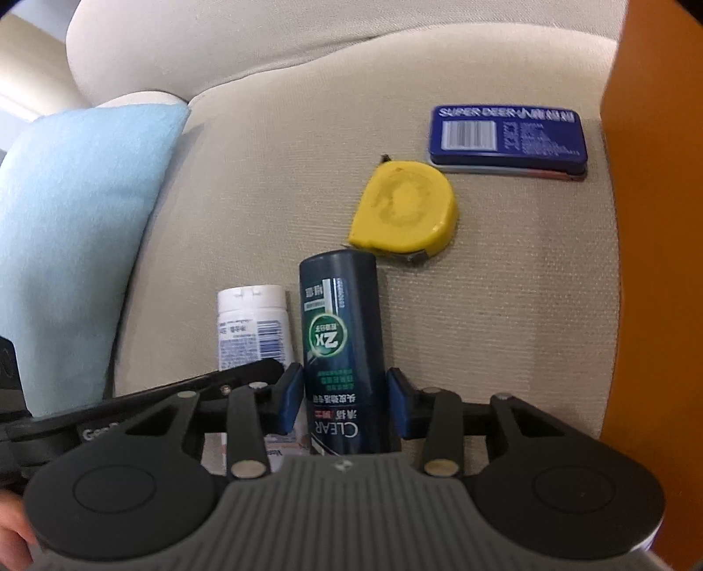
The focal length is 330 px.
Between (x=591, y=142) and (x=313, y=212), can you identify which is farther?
(x=313, y=212)

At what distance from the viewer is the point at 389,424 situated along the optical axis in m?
0.120

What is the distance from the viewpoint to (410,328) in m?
0.154

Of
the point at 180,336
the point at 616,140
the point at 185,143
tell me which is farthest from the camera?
the point at 185,143

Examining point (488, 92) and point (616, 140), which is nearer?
point (616, 140)

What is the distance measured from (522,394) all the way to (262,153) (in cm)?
22.8

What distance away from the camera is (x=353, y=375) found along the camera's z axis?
0.387 ft

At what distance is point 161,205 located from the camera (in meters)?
0.276

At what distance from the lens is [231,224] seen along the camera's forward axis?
21.8cm

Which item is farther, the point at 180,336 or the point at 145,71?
the point at 145,71

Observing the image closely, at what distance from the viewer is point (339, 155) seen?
19.1cm

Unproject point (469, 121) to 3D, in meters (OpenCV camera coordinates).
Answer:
(0.059, -0.093, 0.146)

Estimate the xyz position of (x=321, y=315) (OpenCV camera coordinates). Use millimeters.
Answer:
(-13, 6, 124)

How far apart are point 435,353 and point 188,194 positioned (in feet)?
0.786

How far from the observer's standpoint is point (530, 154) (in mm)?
130

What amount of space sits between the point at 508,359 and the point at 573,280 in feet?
0.155

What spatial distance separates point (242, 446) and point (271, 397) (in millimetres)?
33

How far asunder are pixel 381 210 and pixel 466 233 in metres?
0.043

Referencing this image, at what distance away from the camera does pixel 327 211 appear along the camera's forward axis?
18.6 cm

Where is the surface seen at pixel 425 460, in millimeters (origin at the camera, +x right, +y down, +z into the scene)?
(14, 33, 61)

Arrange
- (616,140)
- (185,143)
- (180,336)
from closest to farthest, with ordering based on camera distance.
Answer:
(616,140)
(180,336)
(185,143)

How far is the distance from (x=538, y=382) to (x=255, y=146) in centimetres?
24.2

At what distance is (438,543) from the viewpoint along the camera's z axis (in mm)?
39
